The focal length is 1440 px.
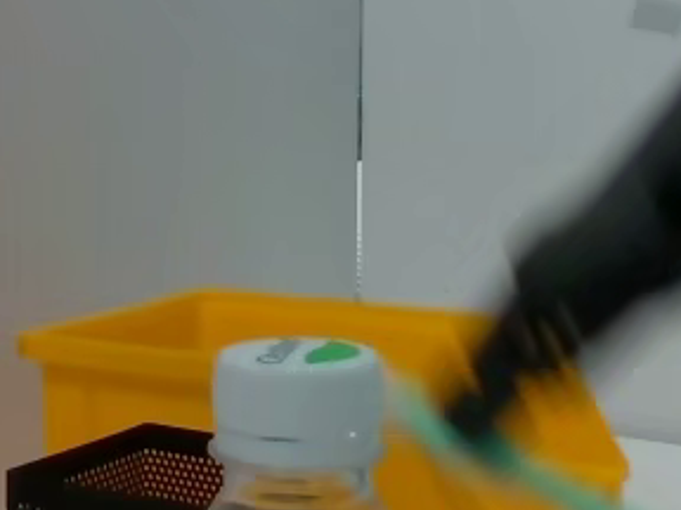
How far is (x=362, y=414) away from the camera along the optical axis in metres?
0.257

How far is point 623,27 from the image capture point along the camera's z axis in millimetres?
877

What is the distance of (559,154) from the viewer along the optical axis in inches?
35.62

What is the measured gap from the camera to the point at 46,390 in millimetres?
580

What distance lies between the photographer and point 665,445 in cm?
88.5

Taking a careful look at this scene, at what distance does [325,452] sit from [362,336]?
1.303 feet

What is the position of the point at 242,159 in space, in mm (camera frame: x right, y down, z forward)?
(-57, -56, 833)

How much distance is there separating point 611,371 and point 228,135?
29.0 centimetres

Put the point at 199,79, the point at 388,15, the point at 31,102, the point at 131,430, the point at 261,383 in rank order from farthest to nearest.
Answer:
the point at 388,15 → the point at 199,79 → the point at 31,102 → the point at 131,430 → the point at 261,383

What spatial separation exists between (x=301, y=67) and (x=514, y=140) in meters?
0.145

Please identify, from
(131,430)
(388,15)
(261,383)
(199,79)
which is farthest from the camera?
(388,15)

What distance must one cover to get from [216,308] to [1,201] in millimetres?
112

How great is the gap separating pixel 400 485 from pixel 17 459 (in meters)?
0.247

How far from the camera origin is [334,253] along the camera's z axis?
93.7 centimetres

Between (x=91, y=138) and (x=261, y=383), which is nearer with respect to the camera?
(x=261, y=383)

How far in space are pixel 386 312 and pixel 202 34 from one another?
225 mm

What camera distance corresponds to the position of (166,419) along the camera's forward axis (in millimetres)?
557

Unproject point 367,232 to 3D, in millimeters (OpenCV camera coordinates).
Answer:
(18, -15, 963)

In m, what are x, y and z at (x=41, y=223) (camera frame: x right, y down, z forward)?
(-0.144, -0.015, 0.687)

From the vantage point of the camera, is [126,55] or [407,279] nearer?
[126,55]

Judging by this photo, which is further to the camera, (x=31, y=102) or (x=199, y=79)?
(x=199, y=79)

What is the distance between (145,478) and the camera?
486 millimetres

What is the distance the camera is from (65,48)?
0.691m
